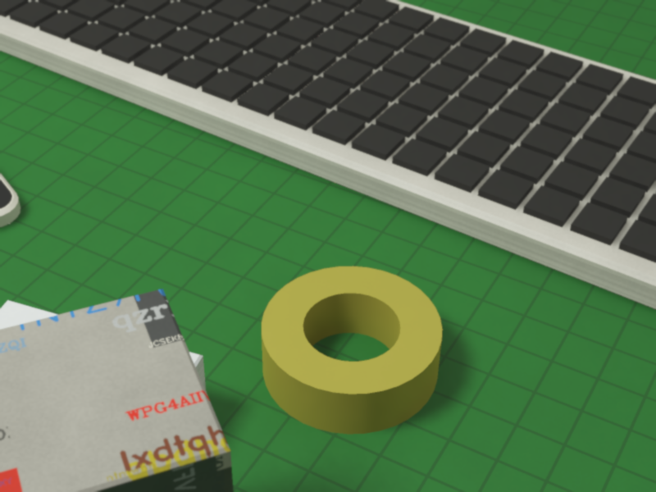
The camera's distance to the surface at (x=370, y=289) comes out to 37.7 cm.
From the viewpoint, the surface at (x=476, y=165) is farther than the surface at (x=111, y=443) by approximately 19.7 cm.
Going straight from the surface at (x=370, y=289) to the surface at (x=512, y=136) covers 11.3 cm.
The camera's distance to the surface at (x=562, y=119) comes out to 46.1 cm.
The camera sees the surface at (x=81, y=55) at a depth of 50.1 cm.
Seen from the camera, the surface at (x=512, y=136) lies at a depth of 45.1 cm.
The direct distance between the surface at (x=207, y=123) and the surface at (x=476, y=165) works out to 11.9 cm.
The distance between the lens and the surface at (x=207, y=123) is 47.4 cm.
